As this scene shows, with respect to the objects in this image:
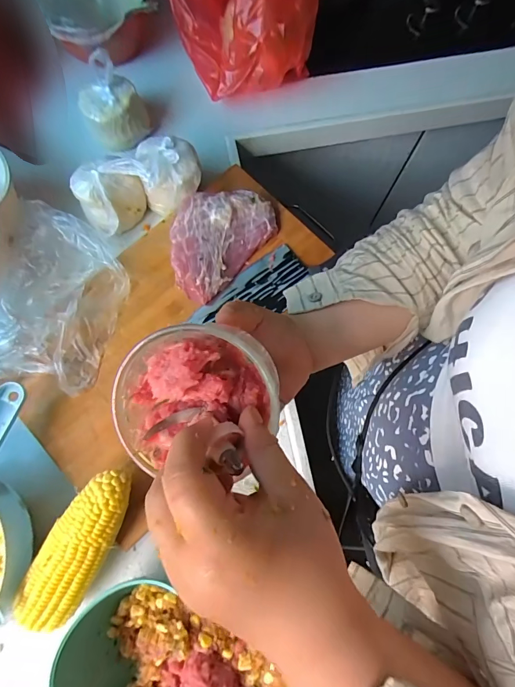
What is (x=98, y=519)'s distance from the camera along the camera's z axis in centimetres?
37.2

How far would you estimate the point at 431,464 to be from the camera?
294 millimetres

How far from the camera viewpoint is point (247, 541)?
14.6 centimetres

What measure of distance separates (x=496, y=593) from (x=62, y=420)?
0.457m

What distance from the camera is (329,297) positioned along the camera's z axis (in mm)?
309

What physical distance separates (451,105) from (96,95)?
0.565m

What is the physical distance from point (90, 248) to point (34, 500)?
1.088 ft

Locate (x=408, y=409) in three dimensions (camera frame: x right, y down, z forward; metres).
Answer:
(0.138, 0.060, 0.330)

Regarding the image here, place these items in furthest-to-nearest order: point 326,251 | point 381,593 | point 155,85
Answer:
point 155,85, point 326,251, point 381,593

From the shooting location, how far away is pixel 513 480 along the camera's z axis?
0.578 ft

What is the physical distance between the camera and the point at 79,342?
1.538 feet

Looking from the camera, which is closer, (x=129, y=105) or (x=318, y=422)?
(x=129, y=105)

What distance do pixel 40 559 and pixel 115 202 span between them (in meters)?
0.431

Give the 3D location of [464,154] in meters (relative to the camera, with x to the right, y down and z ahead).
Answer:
(0.422, -0.384, 0.737)

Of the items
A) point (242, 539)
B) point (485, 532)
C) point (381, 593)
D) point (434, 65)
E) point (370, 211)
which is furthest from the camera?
point (370, 211)

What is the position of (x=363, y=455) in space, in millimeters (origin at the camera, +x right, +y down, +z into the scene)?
(119, 125, 405)

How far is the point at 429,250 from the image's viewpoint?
29.7 cm

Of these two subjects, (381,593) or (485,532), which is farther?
(381,593)

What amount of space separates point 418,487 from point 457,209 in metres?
0.228

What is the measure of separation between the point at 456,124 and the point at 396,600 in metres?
0.743

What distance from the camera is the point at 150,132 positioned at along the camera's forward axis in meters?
0.562

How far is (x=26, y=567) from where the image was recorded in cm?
39.0

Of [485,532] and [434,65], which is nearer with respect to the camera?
[485,532]
